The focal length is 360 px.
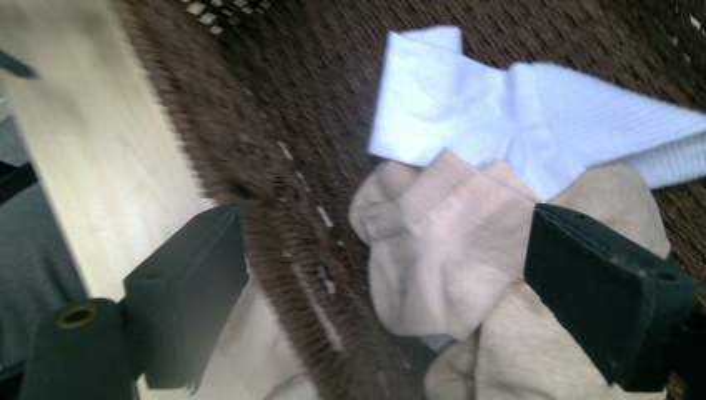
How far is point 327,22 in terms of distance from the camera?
25.3 cm

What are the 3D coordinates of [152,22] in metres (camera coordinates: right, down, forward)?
(-0.089, -0.078, 0.159)

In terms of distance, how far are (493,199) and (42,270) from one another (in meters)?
0.412

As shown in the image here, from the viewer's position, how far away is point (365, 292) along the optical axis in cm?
22.4

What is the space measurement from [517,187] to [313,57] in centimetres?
15.8

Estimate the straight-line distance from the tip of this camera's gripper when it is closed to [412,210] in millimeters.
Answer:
80

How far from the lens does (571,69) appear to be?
0.225 metres

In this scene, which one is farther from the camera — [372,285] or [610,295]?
[372,285]

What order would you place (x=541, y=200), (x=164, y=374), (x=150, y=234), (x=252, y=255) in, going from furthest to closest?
(x=150, y=234)
(x=541, y=200)
(x=252, y=255)
(x=164, y=374)

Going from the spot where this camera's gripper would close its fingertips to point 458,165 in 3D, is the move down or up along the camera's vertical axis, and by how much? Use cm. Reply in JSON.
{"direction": "up", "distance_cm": 2.3}

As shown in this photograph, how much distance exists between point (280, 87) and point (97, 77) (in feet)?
0.508

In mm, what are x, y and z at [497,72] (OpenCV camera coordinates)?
(90, -79, 225)

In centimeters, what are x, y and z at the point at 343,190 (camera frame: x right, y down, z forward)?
(-0.6, -0.6, 23.4)

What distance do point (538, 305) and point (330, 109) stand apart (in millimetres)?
172

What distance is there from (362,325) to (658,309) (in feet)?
0.432

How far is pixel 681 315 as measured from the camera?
2.39 inches

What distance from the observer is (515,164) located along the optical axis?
0.207 metres

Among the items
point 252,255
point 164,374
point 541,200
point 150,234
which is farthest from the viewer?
point 150,234

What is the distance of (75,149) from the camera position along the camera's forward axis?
27.5 cm

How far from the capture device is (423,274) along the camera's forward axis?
0.179m

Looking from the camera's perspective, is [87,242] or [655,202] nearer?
[655,202]

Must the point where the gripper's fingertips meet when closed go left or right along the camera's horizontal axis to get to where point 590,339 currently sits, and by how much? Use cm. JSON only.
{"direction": "right", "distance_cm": 4.1}

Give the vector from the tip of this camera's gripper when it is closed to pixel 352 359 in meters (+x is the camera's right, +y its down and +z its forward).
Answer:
(-0.009, 0.059, 0.037)

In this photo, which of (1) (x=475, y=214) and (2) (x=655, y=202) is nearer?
(1) (x=475, y=214)

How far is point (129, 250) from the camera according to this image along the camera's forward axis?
256 mm

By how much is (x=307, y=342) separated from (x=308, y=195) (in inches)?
4.87

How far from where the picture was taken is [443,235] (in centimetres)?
18.0
